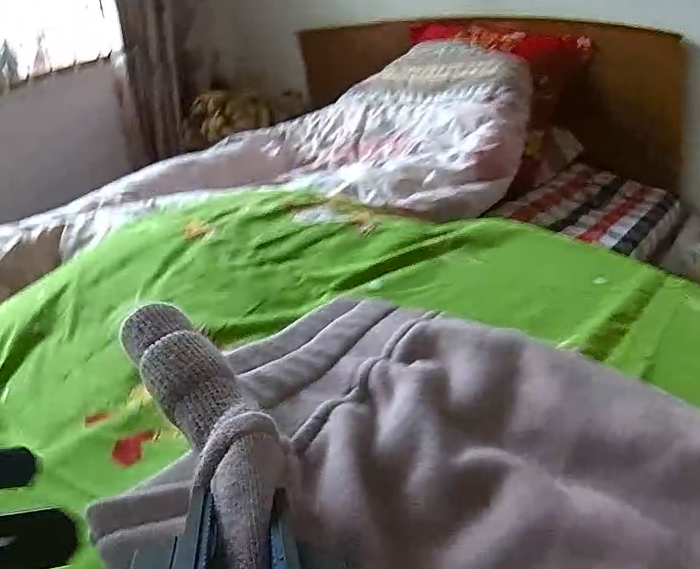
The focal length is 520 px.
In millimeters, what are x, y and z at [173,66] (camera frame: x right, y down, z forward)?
(-660, -919, 1920)

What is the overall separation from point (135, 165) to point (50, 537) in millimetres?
2185

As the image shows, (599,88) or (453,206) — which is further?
(599,88)

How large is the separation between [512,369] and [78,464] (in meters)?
0.230

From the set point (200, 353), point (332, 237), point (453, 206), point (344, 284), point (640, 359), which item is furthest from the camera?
point (453, 206)

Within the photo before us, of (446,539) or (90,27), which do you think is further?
(90,27)

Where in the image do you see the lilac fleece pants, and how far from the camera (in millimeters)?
(528, 494), 150 millimeters

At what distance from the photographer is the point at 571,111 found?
1398 mm

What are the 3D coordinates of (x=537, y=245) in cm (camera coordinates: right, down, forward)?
(18.6, -4.3, 49.4)

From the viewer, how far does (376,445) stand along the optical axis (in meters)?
0.175

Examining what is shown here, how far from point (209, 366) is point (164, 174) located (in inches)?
46.02

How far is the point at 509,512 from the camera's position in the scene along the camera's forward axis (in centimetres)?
14.5

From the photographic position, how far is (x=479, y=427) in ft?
0.604

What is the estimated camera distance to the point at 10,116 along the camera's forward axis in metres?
1.666

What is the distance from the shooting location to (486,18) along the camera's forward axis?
1485mm

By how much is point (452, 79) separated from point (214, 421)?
1.298 m

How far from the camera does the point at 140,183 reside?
1147 mm

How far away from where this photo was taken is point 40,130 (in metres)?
1.761
